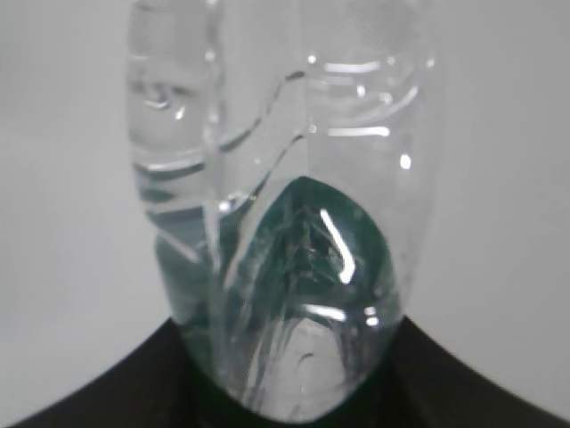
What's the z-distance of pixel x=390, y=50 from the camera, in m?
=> The depth is 0.33 metres.
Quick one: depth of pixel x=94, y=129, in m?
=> Looks like 0.33 metres.
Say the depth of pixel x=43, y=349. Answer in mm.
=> That's 294 millimetres.
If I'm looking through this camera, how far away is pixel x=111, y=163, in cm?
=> Looks like 35 centimetres.
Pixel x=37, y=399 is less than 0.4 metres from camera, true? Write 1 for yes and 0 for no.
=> 1
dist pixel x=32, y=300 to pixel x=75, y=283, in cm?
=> I'd say 4 centimetres.
